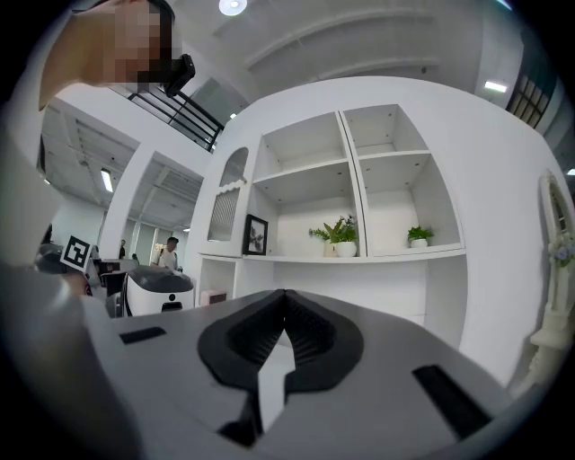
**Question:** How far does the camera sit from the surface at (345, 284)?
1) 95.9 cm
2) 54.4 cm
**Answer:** 2) 54.4 cm

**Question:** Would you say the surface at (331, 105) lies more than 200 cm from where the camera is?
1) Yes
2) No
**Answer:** 2) No

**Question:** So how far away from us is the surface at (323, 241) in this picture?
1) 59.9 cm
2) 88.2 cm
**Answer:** 1) 59.9 cm

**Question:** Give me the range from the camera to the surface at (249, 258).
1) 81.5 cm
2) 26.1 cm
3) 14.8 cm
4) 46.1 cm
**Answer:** 4) 46.1 cm

